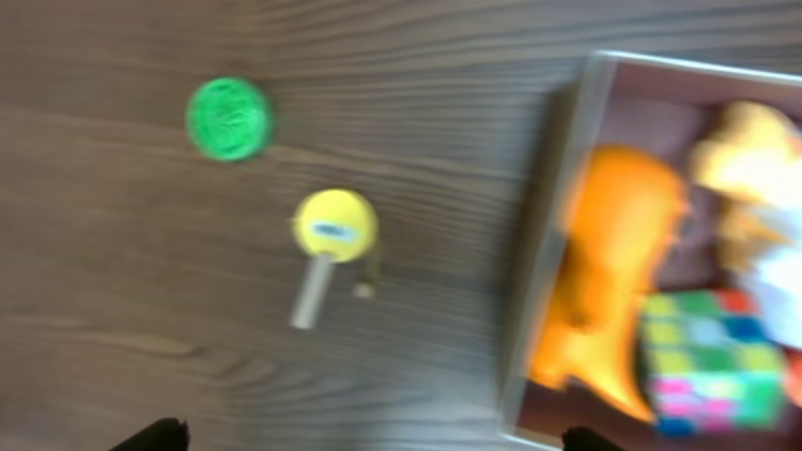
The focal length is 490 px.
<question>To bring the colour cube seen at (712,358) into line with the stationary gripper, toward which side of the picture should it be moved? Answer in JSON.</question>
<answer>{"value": "left"}</answer>
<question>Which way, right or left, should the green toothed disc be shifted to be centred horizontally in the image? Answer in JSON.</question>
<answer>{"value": "right"}</answer>
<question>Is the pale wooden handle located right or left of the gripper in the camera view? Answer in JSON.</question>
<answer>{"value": "left"}</answer>
